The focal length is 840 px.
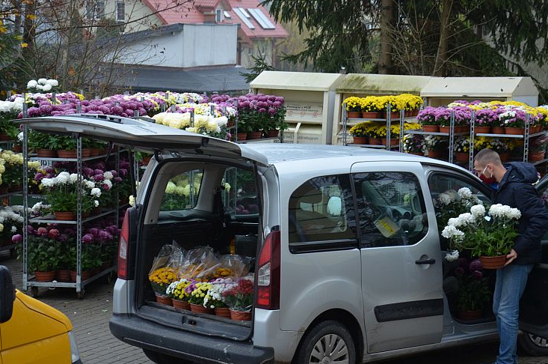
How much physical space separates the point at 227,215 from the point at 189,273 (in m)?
1.08

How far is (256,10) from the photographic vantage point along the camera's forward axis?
254ft

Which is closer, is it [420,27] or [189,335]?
[189,335]

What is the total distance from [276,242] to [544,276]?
2.55 m

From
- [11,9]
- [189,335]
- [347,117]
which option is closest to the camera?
[189,335]

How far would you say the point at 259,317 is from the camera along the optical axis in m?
5.77

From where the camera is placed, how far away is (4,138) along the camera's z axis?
36.5ft

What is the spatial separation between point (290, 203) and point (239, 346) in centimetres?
106

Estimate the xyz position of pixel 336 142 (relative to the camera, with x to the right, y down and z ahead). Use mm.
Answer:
(1291, -807, 17242)

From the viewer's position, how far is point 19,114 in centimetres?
1009

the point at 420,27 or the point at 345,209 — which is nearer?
the point at 345,209

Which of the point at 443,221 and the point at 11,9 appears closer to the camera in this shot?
the point at 443,221

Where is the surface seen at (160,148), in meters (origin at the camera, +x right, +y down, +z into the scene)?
(-0.85, -0.25, 6.25)

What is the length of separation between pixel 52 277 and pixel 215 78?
34.2 metres

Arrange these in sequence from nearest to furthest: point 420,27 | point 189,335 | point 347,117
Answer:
point 189,335 < point 347,117 < point 420,27

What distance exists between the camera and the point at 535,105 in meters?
15.7

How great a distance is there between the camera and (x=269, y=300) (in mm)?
5744

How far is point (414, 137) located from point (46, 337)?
9.49m

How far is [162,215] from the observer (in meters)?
7.02

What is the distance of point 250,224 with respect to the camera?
24.4ft

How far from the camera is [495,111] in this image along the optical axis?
458 inches

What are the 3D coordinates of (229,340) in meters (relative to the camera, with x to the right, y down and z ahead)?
(-0.32, 1.12, 5.94)

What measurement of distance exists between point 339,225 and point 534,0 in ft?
60.0
